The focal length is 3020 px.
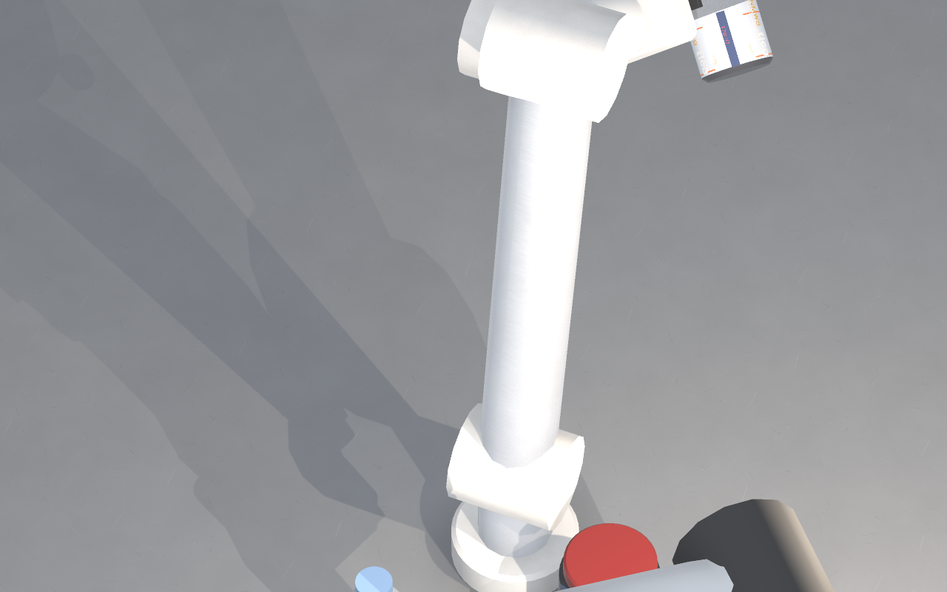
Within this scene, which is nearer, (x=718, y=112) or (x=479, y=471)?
(x=479, y=471)

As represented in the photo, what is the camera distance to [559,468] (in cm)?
243.6

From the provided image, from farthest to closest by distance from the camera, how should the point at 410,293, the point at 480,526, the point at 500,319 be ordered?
the point at 410,293, the point at 480,526, the point at 500,319

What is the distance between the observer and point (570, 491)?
249.7cm

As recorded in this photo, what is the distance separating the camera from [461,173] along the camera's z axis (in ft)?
9.398

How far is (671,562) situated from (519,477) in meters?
0.198

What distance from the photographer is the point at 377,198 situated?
111.96 inches

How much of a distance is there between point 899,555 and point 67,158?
0.882 metres

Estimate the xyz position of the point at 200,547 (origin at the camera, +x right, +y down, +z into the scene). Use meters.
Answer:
(-0.233, 0.215, 2.579)

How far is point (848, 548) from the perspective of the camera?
257.6 cm

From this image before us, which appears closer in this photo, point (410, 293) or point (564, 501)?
point (564, 501)

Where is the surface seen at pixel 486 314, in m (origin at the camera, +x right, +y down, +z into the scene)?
(0.012, 0.017, 2.749)

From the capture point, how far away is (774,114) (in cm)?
291.4

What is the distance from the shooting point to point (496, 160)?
9.433 feet

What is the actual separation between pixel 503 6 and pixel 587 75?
0.082m

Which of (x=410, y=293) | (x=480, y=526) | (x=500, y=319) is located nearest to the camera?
(x=500, y=319)

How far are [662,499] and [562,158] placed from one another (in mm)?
472

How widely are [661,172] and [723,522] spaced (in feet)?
3.302

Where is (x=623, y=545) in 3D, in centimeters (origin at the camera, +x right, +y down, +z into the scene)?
(12.1, 20.1, 243.6)

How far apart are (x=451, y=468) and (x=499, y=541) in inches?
3.69

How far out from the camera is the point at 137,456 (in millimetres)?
2644

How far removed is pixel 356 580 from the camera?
242.1 cm
